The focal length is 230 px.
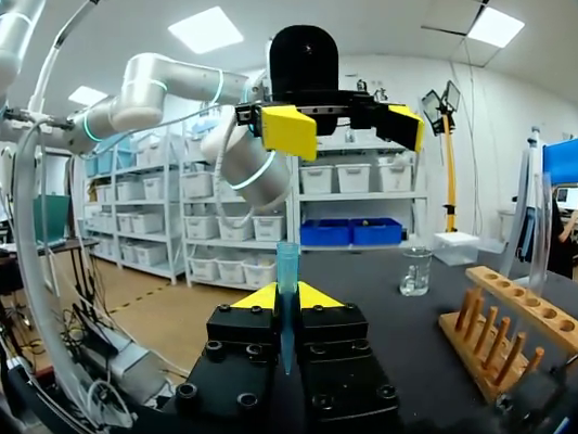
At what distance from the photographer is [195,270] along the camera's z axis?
2.19 metres

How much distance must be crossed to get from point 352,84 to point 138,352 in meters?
2.89

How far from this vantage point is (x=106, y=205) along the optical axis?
291.1 centimetres

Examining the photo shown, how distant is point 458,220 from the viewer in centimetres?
202.6

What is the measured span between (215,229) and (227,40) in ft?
6.59

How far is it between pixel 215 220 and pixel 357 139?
1566 mm

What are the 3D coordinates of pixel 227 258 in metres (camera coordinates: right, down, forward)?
(-0.622, 0.426, 2.233)

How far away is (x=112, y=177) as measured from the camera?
246.7 centimetres

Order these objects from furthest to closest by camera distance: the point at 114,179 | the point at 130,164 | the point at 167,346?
the point at 130,164
the point at 114,179
the point at 167,346

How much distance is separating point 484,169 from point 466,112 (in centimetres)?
70.6

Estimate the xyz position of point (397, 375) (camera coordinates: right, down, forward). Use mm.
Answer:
(115, 173, 181)

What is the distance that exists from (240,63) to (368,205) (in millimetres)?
2319

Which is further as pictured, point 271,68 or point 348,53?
point 348,53

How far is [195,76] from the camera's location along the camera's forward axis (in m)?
0.46

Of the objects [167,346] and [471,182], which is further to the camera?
[471,182]

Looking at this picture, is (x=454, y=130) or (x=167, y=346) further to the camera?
(x=454, y=130)

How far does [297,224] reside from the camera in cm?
193.3

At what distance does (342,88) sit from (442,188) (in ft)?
5.15

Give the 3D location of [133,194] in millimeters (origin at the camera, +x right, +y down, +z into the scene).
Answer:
(-2040, -258, 2504)

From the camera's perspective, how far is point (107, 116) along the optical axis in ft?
1.30

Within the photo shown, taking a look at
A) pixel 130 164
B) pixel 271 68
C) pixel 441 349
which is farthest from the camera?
pixel 130 164

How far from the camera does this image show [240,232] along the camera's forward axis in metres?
2.08

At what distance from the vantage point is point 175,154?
2.30 metres
